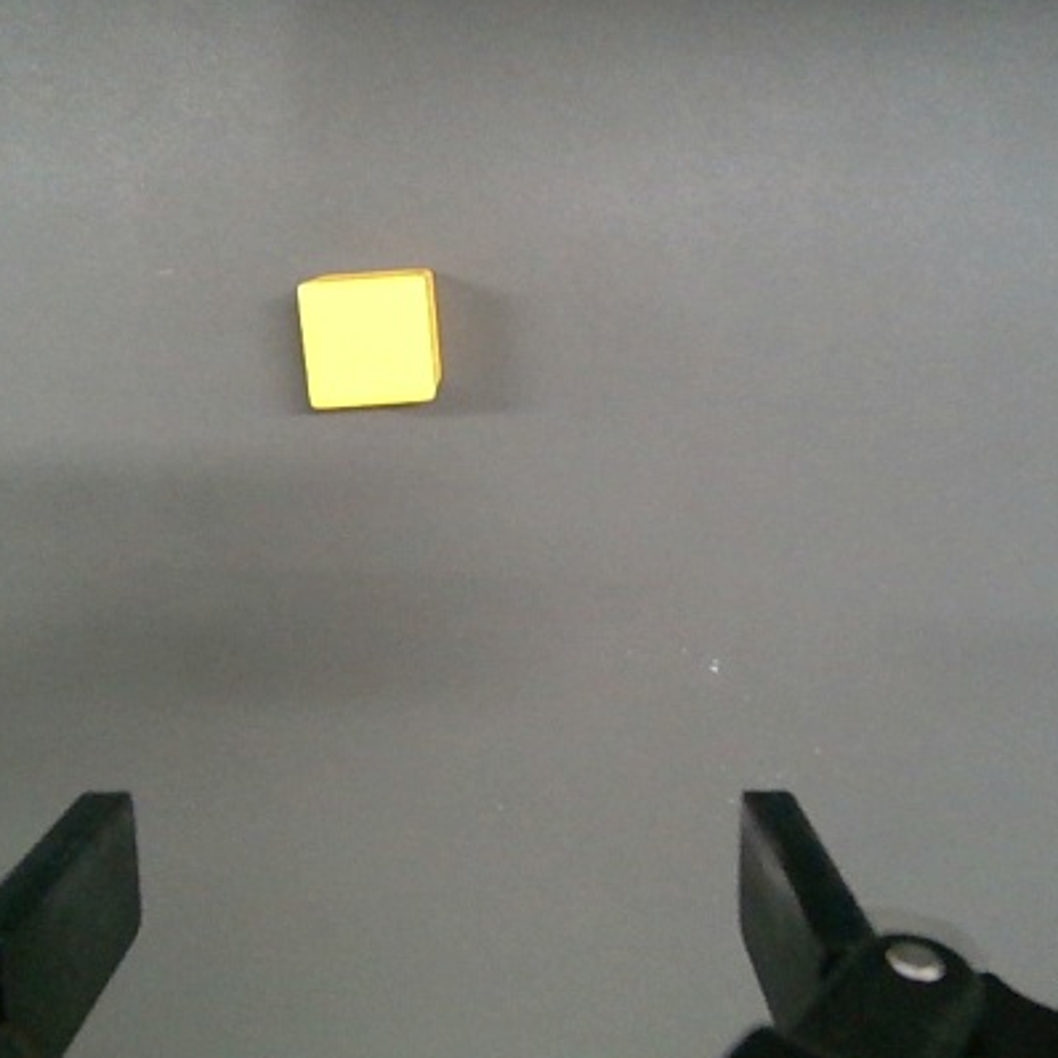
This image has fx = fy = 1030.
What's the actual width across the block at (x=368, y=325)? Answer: It measures about 5.2 centimeters.
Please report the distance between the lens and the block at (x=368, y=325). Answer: Approximately 40.5 centimeters.
